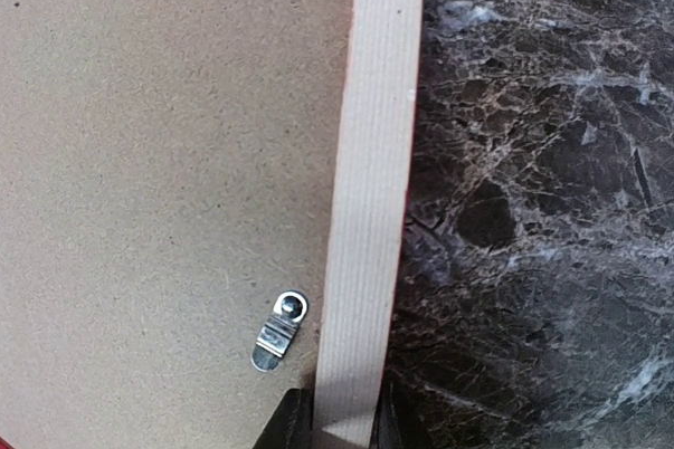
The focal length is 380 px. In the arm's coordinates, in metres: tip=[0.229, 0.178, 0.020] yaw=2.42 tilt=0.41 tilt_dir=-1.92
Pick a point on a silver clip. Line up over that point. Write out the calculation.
Silver clip: at (277, 334)
Where the gripper would land: (344, 403)
Error right in the picture: about -0.020 m
Error up in the picture: about 0.015 m
Picture right, in the arm's axes = (cos(yaw), sin(yaw)) = (cos(2.42), sin(2.42)) = (-0.751, 0.661)
Picture up, in the arm's axes = (-sin(yaw), cos(yaw)) = (-0.661, -0.751)
Move = error right * picture right + error up * picture up = -0.020 * (-0.751, 0.661) + 0.015 * (-0.661, -0.751) = (0.005, -0.024) m
Target = tip + move = (0.229, 0.178) + (0.005, -0.024) = (0.234, 0.154) m
Distance to move = sqrt(0.005^2 + (-0.024)^2) = 0.025 m
Lined up before moving (within 0.02 m)? 0.025 >= 0.02, so no
